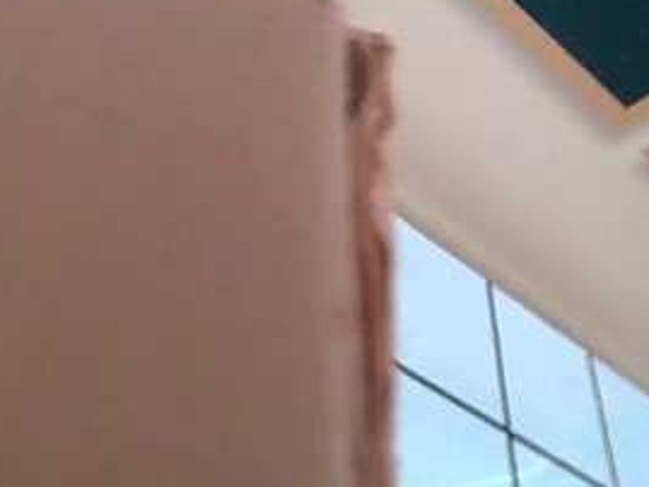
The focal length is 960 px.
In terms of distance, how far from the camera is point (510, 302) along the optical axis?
0.56 metres

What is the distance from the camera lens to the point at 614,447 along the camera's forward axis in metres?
0.58

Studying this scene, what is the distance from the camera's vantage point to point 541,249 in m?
0.58

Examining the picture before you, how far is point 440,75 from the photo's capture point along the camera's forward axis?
48.5cm

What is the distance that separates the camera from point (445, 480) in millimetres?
434

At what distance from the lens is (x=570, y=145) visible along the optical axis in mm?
523

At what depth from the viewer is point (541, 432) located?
51.9 cm

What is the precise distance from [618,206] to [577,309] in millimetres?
84

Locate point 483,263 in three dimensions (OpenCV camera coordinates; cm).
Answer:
(9.0, 1.2, 56.3)

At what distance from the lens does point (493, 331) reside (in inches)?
21.02

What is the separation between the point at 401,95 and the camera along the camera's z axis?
49.3 centimetres

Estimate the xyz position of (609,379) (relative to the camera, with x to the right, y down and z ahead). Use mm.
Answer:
(175, 85, 615)

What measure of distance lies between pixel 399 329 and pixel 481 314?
0.08 meters

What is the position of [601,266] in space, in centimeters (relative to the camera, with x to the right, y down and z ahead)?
(16.5, 1.4, 59.5)
